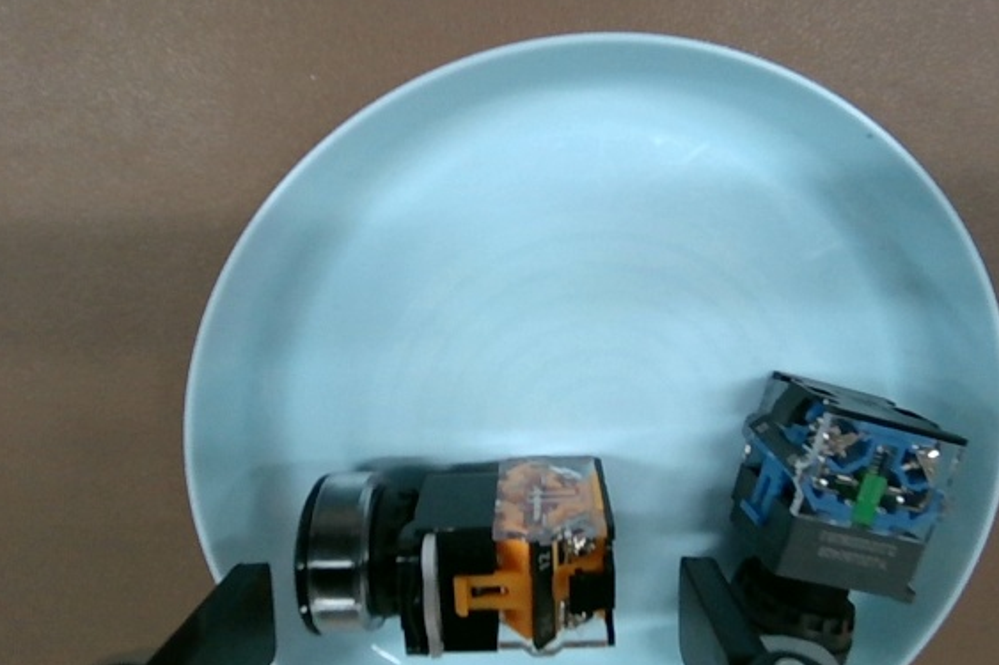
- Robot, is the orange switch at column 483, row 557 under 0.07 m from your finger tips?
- yes
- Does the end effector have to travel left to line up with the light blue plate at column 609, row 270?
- no
